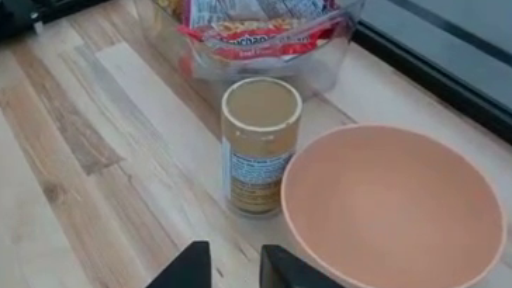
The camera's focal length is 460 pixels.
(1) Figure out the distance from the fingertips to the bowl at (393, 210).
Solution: Approximately 0.312 meters.
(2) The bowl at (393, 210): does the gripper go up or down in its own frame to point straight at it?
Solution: Down.
